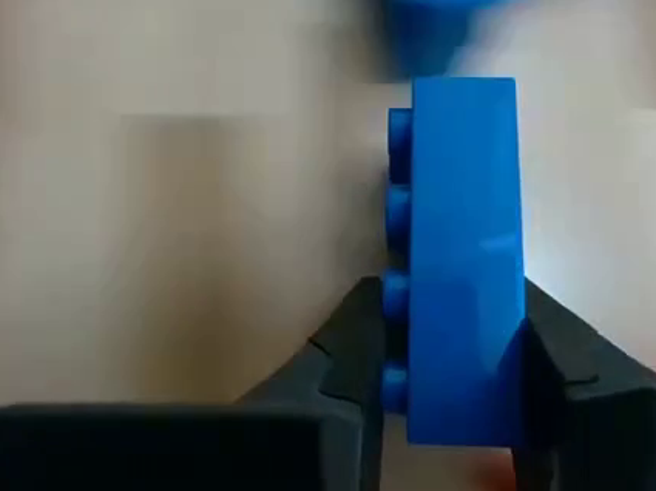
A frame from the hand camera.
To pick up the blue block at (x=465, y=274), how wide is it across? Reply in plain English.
About 2.0 centimeters, judging by the image.
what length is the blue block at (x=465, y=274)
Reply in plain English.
About 6.4 centimeters, I think.
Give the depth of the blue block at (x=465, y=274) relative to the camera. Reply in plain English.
8.6 centimeters or so.
